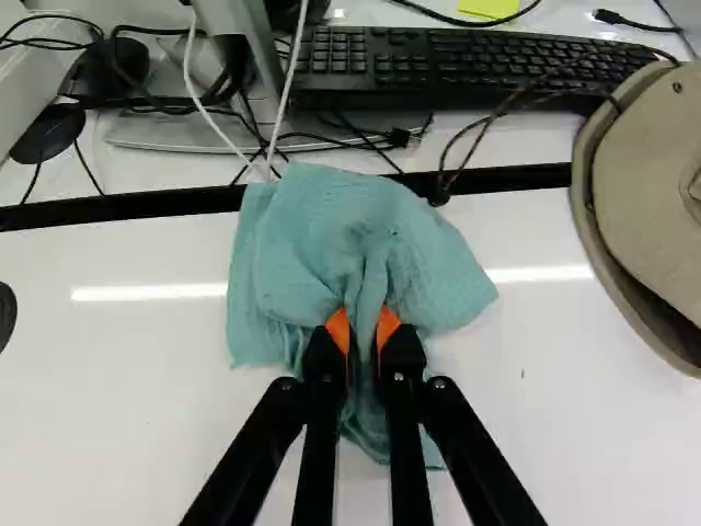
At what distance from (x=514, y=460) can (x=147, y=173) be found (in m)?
0.399

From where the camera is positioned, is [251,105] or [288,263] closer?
[288,263]

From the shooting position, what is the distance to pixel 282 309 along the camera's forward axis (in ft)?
0.573

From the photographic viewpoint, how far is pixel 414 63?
26.2 centimetres

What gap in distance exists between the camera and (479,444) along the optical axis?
0.315 ft

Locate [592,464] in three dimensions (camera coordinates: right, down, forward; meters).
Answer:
(0.162, 0.133, 0.176)

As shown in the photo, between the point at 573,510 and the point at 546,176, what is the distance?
0.902 ft

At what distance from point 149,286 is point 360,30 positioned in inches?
13.58

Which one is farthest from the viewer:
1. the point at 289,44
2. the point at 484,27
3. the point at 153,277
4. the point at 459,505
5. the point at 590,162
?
the point at 484,27

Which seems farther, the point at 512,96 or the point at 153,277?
the point at 512,96

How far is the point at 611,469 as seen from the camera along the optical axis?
0.573 ft

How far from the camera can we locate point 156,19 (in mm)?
297

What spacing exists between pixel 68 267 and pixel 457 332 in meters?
0.344

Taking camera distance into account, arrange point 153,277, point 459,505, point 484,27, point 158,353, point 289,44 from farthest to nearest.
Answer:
point 484,27, point 289,44, point 153,277, point 158,353, point 459,505

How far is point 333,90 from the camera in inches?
9.62

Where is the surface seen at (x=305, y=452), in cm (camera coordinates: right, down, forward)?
(-2.0, 6.5, 9.5)

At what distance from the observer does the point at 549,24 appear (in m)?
0.336

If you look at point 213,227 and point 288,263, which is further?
point 213,227

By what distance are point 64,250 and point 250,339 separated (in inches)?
8.25

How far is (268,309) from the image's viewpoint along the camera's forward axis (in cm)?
17.7

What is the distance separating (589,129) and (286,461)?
1.313 ft

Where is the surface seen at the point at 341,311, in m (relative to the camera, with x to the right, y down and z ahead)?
(-0.011, 0.022, 0.153)

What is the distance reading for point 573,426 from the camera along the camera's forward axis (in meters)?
0.184
